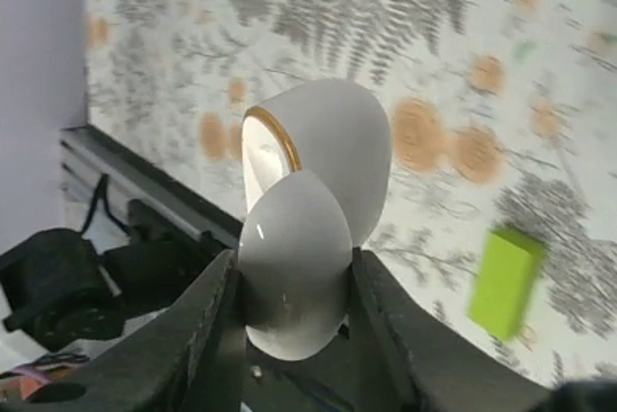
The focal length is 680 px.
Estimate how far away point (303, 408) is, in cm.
48.9
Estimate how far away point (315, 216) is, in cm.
12.5
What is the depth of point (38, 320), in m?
0.498
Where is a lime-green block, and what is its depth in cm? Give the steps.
Pixel: (512, 251)
Endpoints: (478, 275), (530, 292)
Apparent size = √((530 − 478)² + (292 − 275)²) = 55 px
Real size ≈ 2.6 cm
Distance from the camera = focal length × real size ÷ apparent size = 680 × 2.6 ÷ 55 = 32.1 cm
